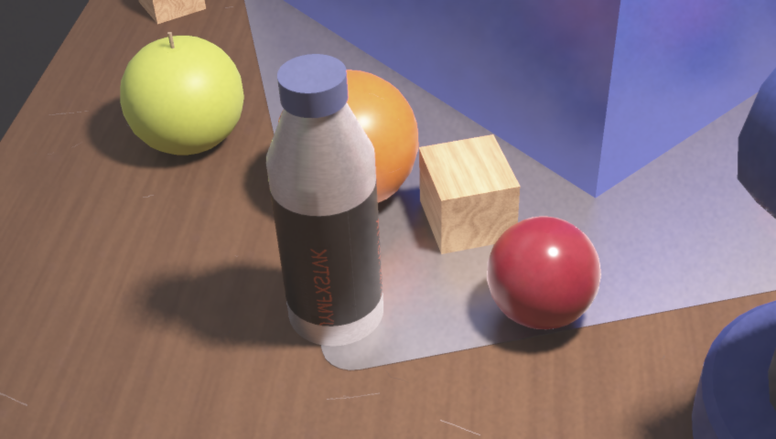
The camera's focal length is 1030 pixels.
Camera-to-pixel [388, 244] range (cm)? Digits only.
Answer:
57.9
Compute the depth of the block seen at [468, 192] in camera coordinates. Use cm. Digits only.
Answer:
55.0
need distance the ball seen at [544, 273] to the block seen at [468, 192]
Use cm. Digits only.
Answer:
7.8
